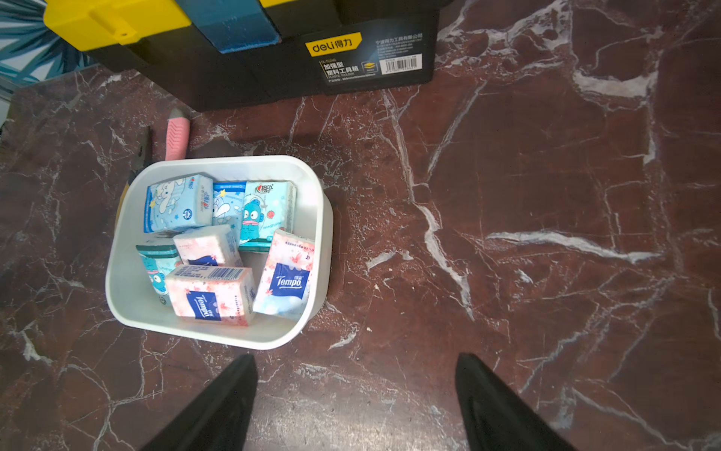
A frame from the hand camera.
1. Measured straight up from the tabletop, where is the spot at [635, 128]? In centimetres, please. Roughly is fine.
0
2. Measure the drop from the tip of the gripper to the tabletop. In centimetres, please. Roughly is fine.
17
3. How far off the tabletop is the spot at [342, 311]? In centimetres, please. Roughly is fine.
0
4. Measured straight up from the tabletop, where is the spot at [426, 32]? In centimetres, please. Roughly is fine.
7
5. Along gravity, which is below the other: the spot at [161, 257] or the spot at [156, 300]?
spot at [156, 300]
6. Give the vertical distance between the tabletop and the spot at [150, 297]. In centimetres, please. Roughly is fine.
3
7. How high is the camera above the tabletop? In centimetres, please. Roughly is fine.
27
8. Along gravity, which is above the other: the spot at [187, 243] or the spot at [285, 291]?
spot at [187, 243]
